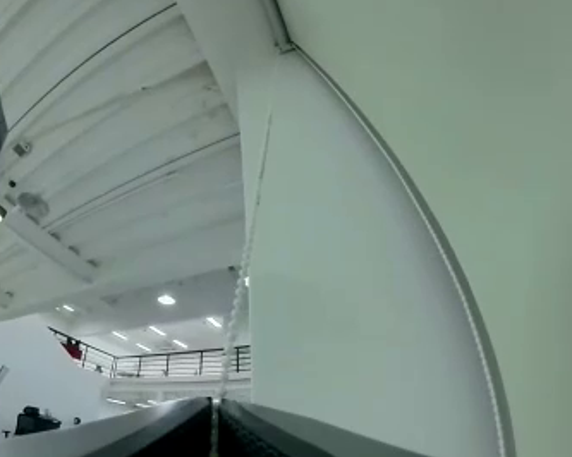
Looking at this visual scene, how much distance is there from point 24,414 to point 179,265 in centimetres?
376.6

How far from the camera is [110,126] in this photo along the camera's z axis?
1176 millimetres

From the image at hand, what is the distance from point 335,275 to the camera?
10.52 inches

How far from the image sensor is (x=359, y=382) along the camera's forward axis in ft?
0.640

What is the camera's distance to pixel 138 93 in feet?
3.625

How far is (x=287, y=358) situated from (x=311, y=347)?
24mm

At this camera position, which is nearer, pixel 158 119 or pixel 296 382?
pixel 296 382

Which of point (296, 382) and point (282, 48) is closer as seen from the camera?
point (296, 382)

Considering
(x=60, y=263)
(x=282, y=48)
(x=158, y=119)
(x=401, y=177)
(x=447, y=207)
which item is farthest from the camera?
(x=60, y=263)

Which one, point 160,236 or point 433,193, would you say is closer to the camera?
point 433,193

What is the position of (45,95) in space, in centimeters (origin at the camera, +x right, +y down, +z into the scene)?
(-115.1, -76.5, 93.3)

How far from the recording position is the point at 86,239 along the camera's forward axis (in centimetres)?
170.2

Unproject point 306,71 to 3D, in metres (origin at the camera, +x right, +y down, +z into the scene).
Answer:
(0.066, -0.402, 0.651)

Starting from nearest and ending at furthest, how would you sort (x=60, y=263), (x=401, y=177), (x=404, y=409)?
(x=404, y=409) < (x=401, y=177) < (x=60, y=263)

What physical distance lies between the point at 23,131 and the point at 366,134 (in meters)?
1.739

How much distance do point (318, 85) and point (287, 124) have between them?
16.8cm

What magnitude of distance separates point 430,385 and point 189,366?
193.67 inches

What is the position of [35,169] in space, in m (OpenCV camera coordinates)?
(-1.530, -0.468, 1.176)

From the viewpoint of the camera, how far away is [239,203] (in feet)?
5.652

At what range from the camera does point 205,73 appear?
3.666 feet

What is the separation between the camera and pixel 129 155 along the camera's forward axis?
4.345 feet

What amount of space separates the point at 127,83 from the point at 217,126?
0.495 m

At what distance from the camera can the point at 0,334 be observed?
85.63 inches
